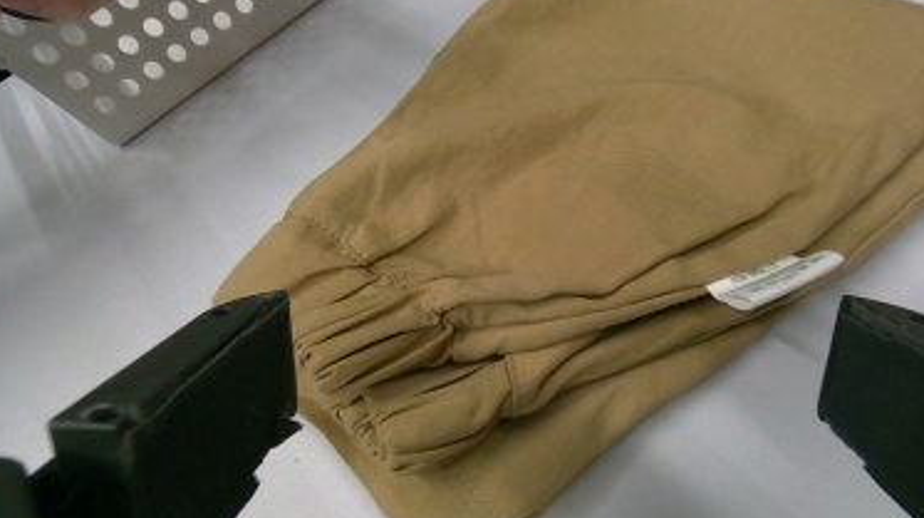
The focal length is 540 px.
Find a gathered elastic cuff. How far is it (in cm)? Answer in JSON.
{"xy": [387, 385], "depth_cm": 14.1}
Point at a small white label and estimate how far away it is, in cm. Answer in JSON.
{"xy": [771, 278], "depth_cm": 12.6}
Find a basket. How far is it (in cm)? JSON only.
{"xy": [152, 45], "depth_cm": 27.4}
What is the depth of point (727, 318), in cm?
14.0
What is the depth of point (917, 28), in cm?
15.9
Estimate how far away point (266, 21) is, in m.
0.305
